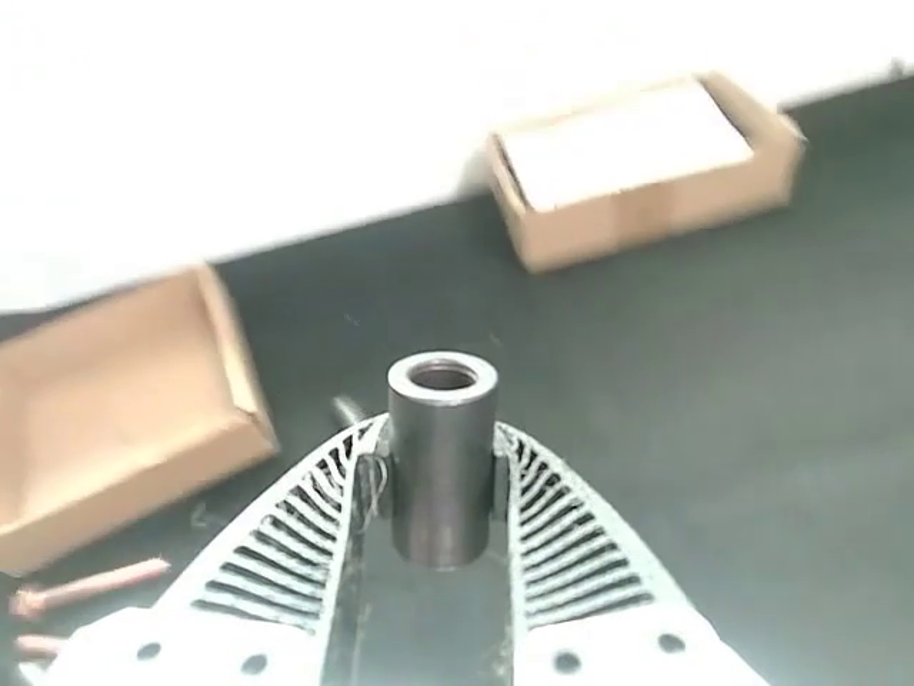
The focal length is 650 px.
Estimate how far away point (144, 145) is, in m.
0.461
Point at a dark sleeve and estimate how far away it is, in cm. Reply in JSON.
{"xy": [440, 462], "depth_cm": 11.6}
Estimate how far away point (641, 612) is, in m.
0.081
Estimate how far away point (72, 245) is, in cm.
50.5
